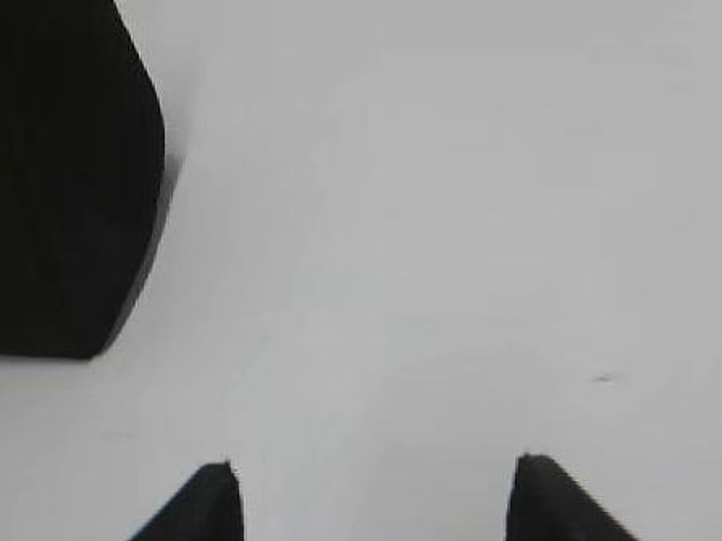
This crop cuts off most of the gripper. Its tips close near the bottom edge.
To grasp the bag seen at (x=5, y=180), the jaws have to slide left.
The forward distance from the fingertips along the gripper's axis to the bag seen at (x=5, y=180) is 22.0 centimeters.
